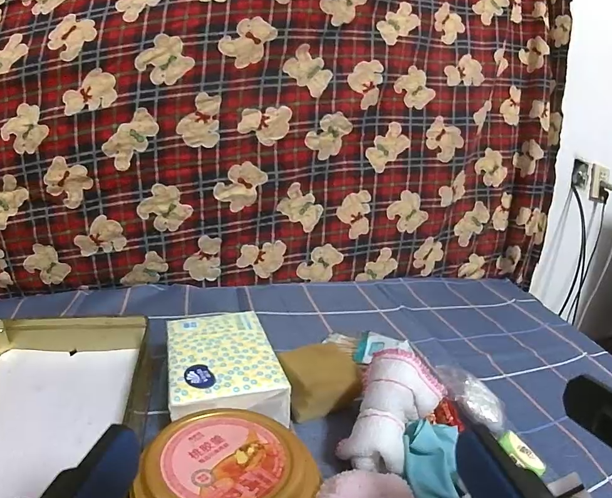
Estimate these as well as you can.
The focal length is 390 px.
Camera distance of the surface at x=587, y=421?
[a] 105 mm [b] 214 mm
a
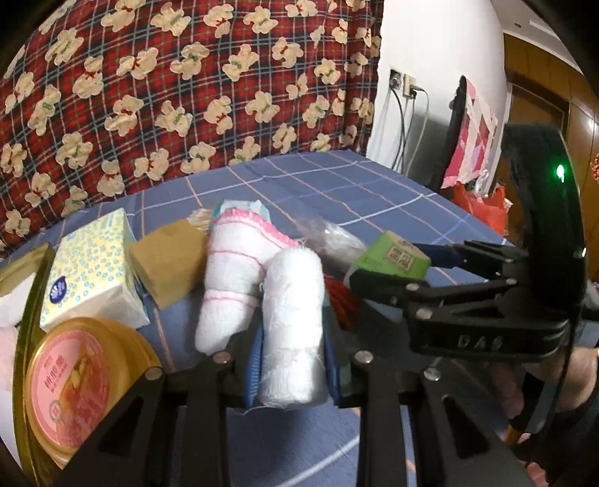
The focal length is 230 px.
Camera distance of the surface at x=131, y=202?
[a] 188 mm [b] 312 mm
b
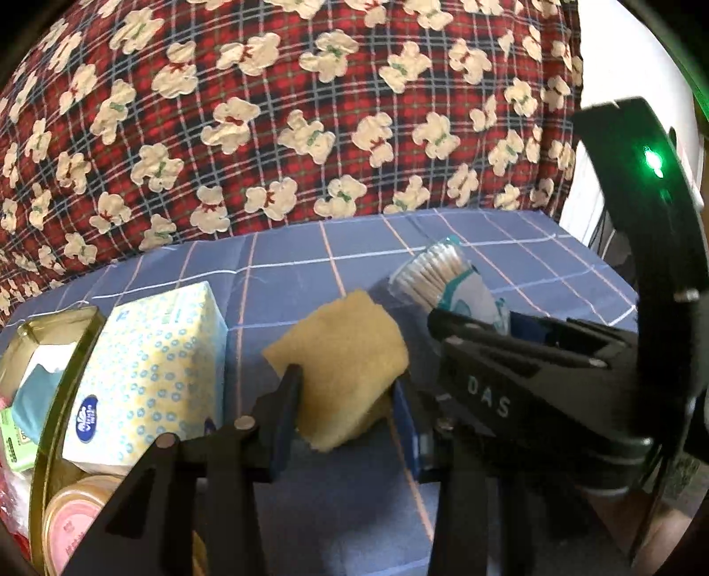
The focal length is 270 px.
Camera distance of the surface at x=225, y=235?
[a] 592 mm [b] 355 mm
b
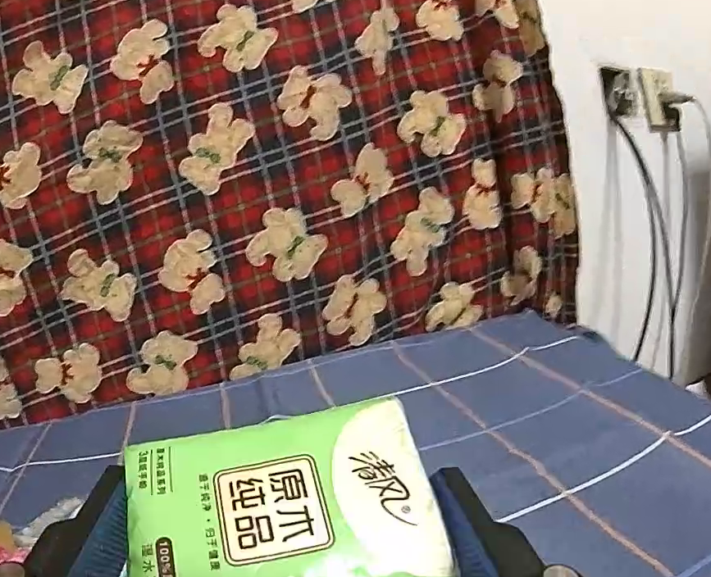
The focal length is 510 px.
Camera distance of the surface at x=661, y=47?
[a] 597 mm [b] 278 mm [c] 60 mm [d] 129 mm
a
